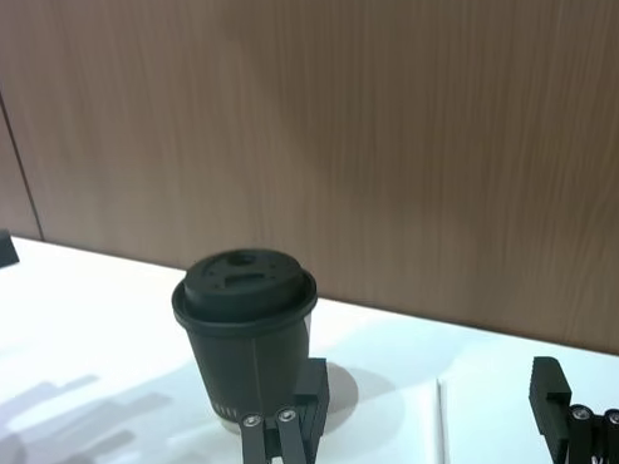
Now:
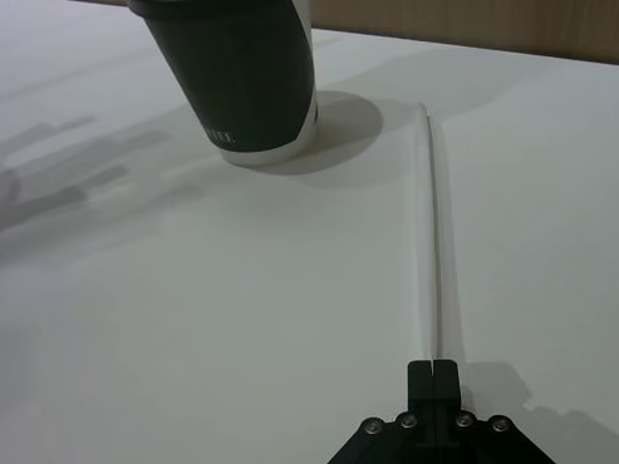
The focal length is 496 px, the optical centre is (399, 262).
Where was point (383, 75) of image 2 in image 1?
[353, 342]
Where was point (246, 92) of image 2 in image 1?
[259, 382]
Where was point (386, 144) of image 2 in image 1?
[362, 413]
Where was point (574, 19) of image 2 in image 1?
[500, 304]
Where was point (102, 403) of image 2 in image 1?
out of view
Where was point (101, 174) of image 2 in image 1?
[107, 440]
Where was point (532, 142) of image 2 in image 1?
[479, 411]
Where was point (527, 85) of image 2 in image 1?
[469, 356]
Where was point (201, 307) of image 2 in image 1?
out of view
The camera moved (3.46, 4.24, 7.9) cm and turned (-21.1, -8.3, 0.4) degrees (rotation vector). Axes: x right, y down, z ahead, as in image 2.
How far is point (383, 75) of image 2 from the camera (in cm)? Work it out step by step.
Match in image 1: (353, 342)
Lens distortion: small
Corrected for the turn = (353, 342) rotated by (21.1, 8.3, -0.4) degrees = (426, 157)
Shift in y = 157 − 75 = 82 px
Pixels from centre = 157 − 262 = -105 px
Depth = (focal length × move down − pixels from centre × move ahead) / shift = (496 × 4.24 − (-105) × 7.9) / 82 = (2103.04 − (-829.5)) / 82 = 2932.54 / 82 = 35.8 cm
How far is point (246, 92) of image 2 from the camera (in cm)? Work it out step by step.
Match in image 1: (259, 382)
Lens distortion: small
Corrected for the turn = (259, 382) rotated by (21.1, 8.3, -0.4) degrees = (337, 196)
Shift in y = 196 − 92 = 104 px
Pixels from centre = 196 − 262 = -66 px
Depth = (focal length × move down − pixels from centre × move ahead) / shift = (496 × 4.24 − (-66) × 7.9) / 104 = (2103.04 − (-521.4)) / 104 = 2624.44 / 104 = 25.2 cm
